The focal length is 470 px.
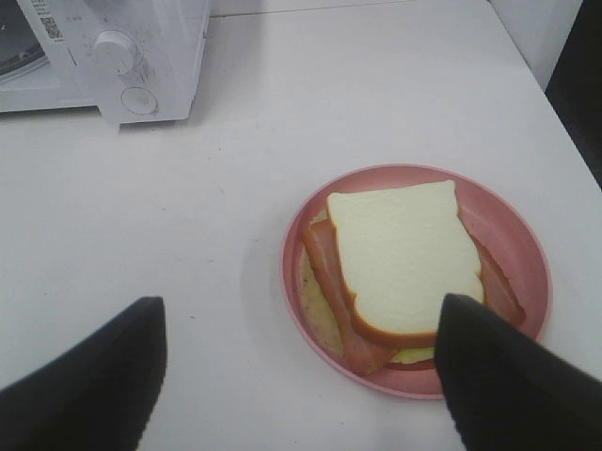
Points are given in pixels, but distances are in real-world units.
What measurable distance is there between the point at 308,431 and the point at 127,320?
26.5cm

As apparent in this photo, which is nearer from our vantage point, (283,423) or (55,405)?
(55,405)

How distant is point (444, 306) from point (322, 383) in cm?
25.3

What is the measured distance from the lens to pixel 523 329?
349mm

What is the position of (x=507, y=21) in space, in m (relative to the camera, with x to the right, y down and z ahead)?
(0.273, -0.247, 0.627)

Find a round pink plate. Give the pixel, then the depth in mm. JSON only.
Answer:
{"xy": [513, 236], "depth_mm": 393}

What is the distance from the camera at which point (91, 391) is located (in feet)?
0.261

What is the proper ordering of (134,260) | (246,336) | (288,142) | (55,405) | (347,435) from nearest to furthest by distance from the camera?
(55,405), (347,435), (246,336), (134,260), (288,142)

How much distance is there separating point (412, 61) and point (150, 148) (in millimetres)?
338

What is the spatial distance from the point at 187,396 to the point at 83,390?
0.971ft

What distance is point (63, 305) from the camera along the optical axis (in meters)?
0.403

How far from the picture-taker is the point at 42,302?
0.406m

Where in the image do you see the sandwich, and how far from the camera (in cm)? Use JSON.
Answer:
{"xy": [404, 258], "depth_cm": 34.9}

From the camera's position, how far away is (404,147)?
1.630ft

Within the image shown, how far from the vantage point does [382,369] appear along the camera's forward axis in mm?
347

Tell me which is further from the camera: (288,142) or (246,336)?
(288,142)

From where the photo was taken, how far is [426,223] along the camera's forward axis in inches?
14.51

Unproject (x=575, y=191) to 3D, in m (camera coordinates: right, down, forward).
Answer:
(0.257, -0.015, 0.446)

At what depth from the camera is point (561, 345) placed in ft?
1.157
